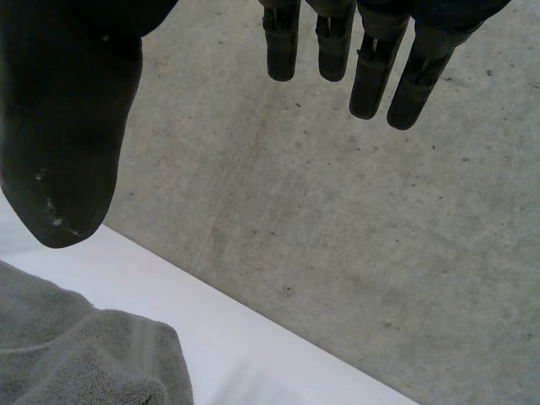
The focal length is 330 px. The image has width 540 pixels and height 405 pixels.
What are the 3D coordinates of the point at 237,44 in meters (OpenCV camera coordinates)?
(-0.061, -0.323, 0.687)

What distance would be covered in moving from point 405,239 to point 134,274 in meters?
0.527

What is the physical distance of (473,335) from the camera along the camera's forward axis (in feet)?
1.944

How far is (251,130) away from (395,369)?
546 mm

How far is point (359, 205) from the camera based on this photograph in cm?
63.6

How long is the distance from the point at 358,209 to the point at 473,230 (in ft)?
0.664

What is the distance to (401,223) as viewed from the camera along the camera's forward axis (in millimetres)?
617

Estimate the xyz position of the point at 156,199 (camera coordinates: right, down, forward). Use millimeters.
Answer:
(-251, 0, 755)

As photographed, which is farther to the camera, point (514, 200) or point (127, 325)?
point (514, 200)

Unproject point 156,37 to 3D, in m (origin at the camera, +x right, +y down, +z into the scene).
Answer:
(-0.247, -0.363, 0.738)

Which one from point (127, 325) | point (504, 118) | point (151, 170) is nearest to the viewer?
point (127, 325)

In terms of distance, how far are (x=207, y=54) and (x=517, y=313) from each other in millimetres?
769

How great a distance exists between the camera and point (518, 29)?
55.3 cm

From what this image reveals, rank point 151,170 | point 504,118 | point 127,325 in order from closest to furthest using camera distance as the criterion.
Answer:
point 127,325 < point 504,118 < point 151,170

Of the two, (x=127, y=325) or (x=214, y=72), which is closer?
(x=127, y=325)

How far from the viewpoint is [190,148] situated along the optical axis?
72.7 cm

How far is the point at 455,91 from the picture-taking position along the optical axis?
0.583 meters

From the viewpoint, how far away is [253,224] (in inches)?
27.38

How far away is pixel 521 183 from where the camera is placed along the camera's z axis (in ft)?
1.844

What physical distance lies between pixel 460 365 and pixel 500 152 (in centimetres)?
39.0

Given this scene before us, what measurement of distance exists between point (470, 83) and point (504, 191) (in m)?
0.197

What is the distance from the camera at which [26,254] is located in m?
0.589
